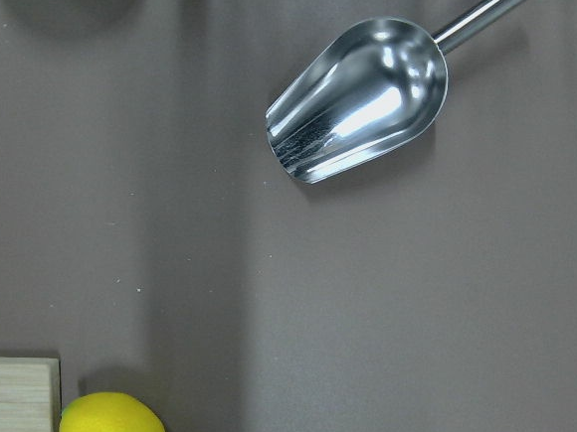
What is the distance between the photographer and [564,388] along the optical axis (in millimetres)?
380

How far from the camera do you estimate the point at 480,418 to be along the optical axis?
38.5 cm

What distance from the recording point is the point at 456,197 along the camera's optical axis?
1.256ft

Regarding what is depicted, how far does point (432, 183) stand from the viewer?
38.4 centimetres

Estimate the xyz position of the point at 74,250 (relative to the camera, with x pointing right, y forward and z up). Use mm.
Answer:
(-188, 404, -31)

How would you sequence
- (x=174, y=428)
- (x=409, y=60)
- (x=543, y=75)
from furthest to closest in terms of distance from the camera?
(x=174, y=428) > (x=543, y=75) > (x=409, y=60)

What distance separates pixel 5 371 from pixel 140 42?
1.007 ft

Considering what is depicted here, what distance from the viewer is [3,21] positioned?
0.404 metres

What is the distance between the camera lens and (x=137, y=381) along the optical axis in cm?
40.3

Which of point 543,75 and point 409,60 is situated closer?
point 409,60

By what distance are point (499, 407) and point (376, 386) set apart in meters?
0.103

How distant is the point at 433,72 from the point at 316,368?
25.7cm

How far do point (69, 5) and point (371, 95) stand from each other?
0.906 feet

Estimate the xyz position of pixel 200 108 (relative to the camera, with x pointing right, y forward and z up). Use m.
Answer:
(-0.076, 0.395, 0.092)

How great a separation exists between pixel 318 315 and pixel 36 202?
0.875ft

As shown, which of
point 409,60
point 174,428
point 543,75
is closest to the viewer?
point 409,60

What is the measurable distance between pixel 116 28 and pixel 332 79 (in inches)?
7.75

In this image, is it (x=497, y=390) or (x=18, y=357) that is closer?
(x=497, y=390)

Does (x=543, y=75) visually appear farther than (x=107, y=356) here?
No

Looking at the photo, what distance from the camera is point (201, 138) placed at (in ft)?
1.297

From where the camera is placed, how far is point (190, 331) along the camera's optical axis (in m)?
0.399

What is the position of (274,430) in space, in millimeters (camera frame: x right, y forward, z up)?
(-12, 396, -184)

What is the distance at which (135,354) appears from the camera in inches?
15.84
